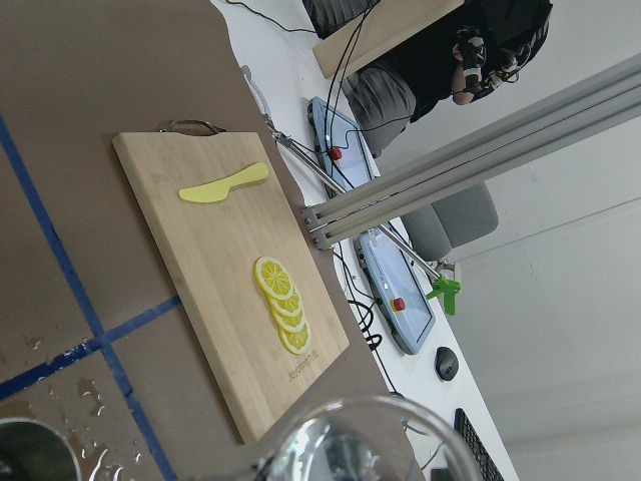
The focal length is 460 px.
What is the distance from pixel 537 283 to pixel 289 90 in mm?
1919

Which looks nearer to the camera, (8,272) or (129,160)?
(8,272)

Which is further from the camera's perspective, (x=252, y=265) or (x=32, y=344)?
(x=252, y=265)

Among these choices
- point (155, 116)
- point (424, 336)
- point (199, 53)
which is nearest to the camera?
point (155, 116)

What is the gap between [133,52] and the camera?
0.532m

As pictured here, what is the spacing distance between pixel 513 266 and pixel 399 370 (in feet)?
5.550

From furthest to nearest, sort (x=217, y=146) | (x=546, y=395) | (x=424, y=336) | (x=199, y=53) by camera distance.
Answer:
(x=546, y=395) > (x=424, y=336) > (x=199, y=53) > (x=217, y=146)

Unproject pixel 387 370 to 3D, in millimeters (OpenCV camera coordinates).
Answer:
(138, 277, 976)

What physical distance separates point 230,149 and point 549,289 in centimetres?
229.3

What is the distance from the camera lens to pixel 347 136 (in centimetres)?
117.9

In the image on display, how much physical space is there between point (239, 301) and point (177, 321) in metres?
0.075

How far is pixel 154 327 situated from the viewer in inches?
16.70

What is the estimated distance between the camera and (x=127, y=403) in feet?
1.235

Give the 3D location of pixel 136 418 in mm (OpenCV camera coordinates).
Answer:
(-151, 147, 378)

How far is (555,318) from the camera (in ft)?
8.044

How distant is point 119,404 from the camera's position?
14.61 inches

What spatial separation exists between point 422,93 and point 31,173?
56.52 inches

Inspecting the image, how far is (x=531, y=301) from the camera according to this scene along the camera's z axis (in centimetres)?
248.3

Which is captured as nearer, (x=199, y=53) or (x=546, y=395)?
(x=199, y=53)

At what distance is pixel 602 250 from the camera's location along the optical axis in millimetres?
2282

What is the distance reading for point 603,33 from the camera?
2077mm

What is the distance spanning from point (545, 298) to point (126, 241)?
2.456 meters

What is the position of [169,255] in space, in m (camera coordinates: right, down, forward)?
(-0.148, 0.016, 0.452)
